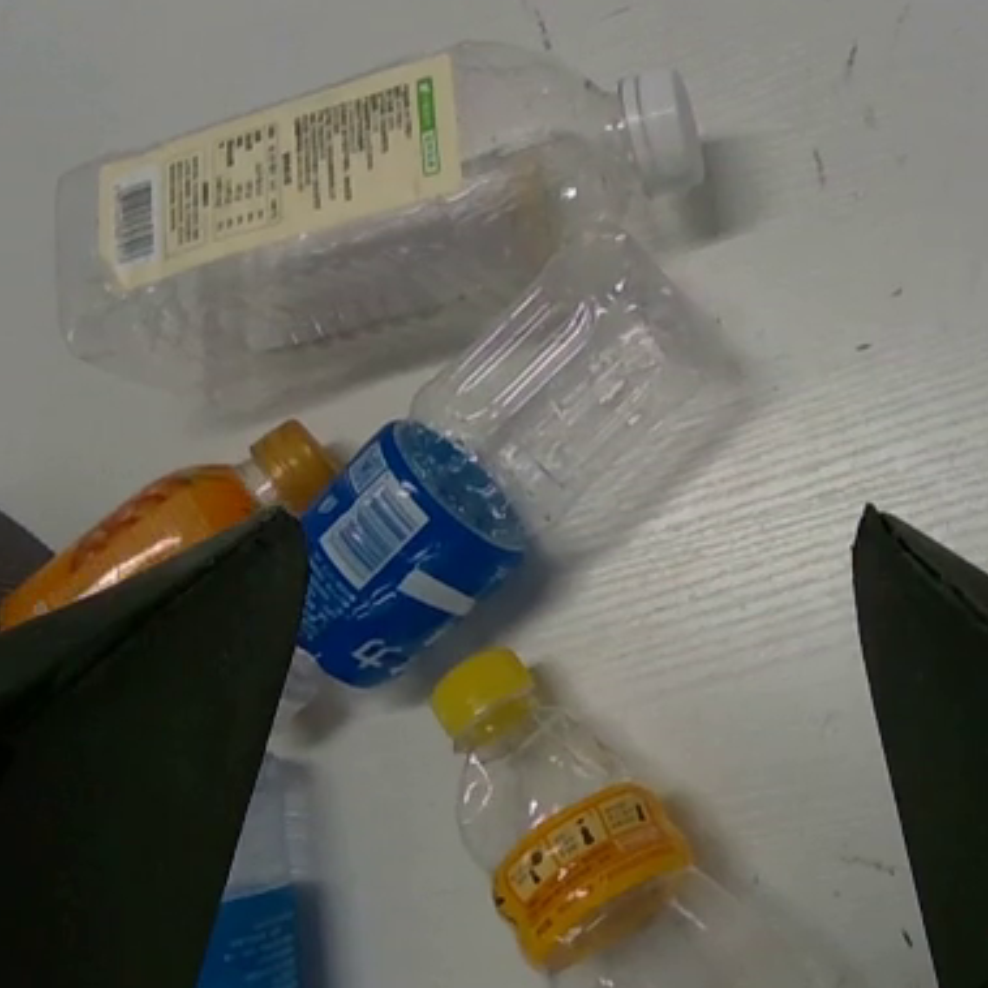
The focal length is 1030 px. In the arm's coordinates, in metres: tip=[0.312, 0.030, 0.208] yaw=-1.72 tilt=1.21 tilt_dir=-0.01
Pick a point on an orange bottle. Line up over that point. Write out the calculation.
Orange bottle: pixel (194, 504)
Where the gripper would land: (804, 645)
Offset right in the image ≈ -0.195 m
Offset up in the image ≈ 0.046 m
Image right, in the arm's axes = (cos(yaw), sin(yaw)) = (cos(-1.72), sin(-1.72)) = (-0.149, -0.989)
Image up, in the arm's axes = (-sin(yaw), cos(yaw)) = (0.989, -0.149)
Move = offset right × image right + offset up × image up = -0.195 × (-0.149, -0.989) + 0.046 × (0.989, -0.149) = (0.075, 0.186) m
Goal = tip + move = (0.312, 0.030) + (0.075, 0.186) = (0.387, 0.216) m
Length of the move = √(0.075² + 0.186²) = 0.201 m
Lined up before the move (within 0.02 m)? 0.201 ≥ 0.02, so no
